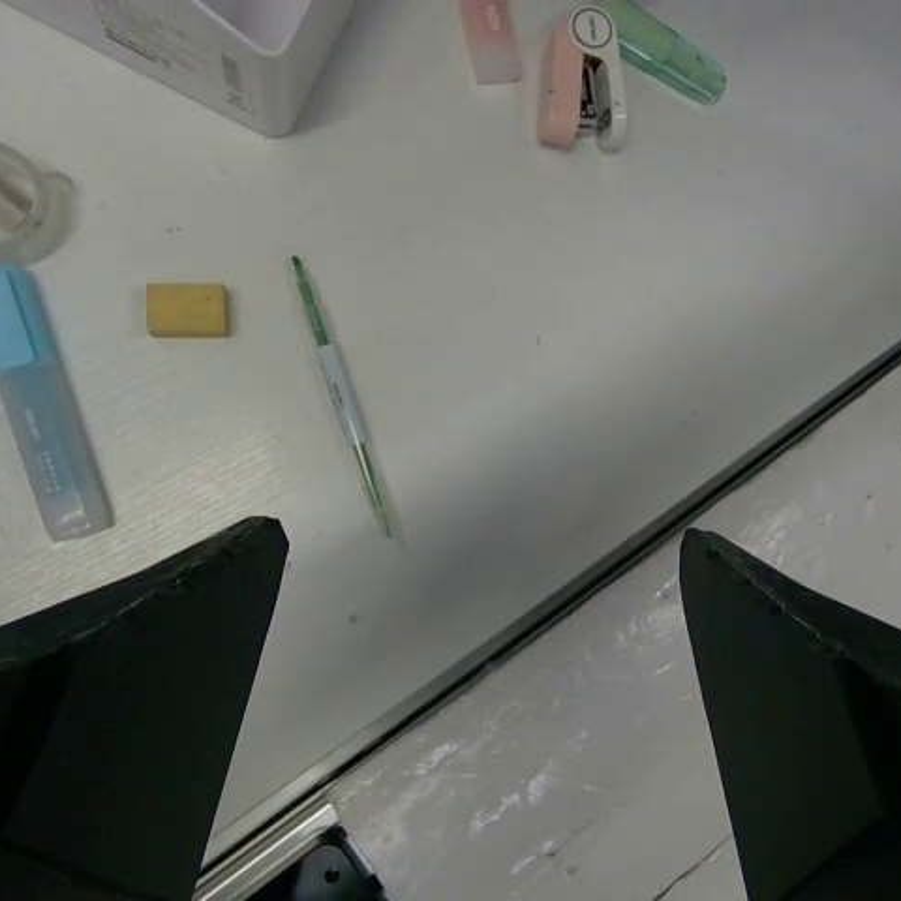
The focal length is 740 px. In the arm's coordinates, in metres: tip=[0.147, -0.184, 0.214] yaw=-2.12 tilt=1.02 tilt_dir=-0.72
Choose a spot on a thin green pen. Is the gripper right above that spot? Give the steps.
Thin green pen: pixel (333, 370)
Spot straight below the gripper: (375, 541)
Gap right in the picture ≈ -0.022 m
Gap up in the picture ≈ 0.079 m
Picture right, in the arm's axes = (cos(yaw), sin(yaw)) = (cos(-2.12), sin(-2.12)) = (-0.522, -0.853)
Picture up, in the arm's axes = (-sin(yaw), cos(yaw)) = (0.853, -0.522)
Move = gap right × picture right + gap up × picture up = -0.022 × (-0.522, -0.853) + 0.079 × (0.853, -0.522) = (0.079, -0.022) m
Target = tip + move = (0.147, -0.184) + (0.079, -0.022) = (0.226, -0.206) m
Distance to move = √(0.079² + (-0.022)²) = 0.082 m
Lined up (within 0.02 m)? 0.082 ≥ 0.02, so no
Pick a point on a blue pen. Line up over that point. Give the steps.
Blue pen: pixel (8, 310)
Spot straight below the gripper: (375, 541)
Gap right in the picture ≈ -0.153 m
Gap up in the picture ≈ 0.091 m
Picture right, in the arm's axes = (cos(yaw), sin(yaw)) = (cos(-2.12), sin(-2.12)) = (-0.522, -0.853)
Picture up, in the arm's axes = (-sin(yaw), cos(yaw)) = (0.853, -0.522)
Move = gap right × picture right + gap up × picture up = -0.153 × (-0.522, -0.853) + 0.091 × (0.853, -0.522) = (0.157, 0.083) m
Target = tip + move = (0.147, -0.184) + (0.157, 0.083) = (0.304, -0.101) m
Distance to move = √(0.157² + 0.083²) = 0.178 m
Lined up to begin with (within 0.02 m)? 0.178 ≥ 0.02, so no
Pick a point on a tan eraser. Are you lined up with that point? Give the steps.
Tan eraser: pixel (183, 310)
Spot straight below the gripper: (375, 541)
Gap right in the picture ≈ -0.087 m
Gap up in the picture ≈ 0.099 m
Picture right, in the arm's axes = (cos(yaw), sin(yaw)) = (cos(-2.12), sin(-2.12)) = (-0.522, -0.853)
Picture up, in the arm's axes = (-sin(yaw), cos(yaw)) = (0.853, -0.522)
Move = gap right × picture right + gap up × picture up = -0.087 × (-0.522, -0.853) + 0.099 × (0.853, -0.522) = (0.130, 0.023) m
Target = tip + move = (0.147, -0.184) + (0.130, 0.023) = (0.277, -0.161) m
Distance to move = √(0.130² + 0.023²) = 0.132 m
Lined up (within 0.02 m)? 0.132 ≥ 0.02, so no
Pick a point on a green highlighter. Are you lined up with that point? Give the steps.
Green highlighter: pixel (654, 47)
Spot straight below the gripper: (375, 541)
Gap right in the picture ≈ 0.136 m
Gap up in the picture ≈ 0.261 m
Picture right, in the arm's axes = (cos(yaw), sin(yaw)) = (cos(-2.12), sin(-2.12)) = (-0.522, -0.853)
Picture up, in the arm's axes = (-sin(yaw), cos(yaw)) = (0.853, -0.522)
Move = gap right × picture right + gap up × picture up = 0.136 × (-0.522, -0.853) + 0.261 × (0.853, -0.522) = (0.152, -0.252) m
Target = tip + move = (0.147, -0.184) + (0.152, -0.252) = (0.299, -0.436) m
Distance to move = √(0.152² + (-0.252)²) = 0.294 m
Lined up (within 0.02 m)? 0.294 ≥ 0.02, so no
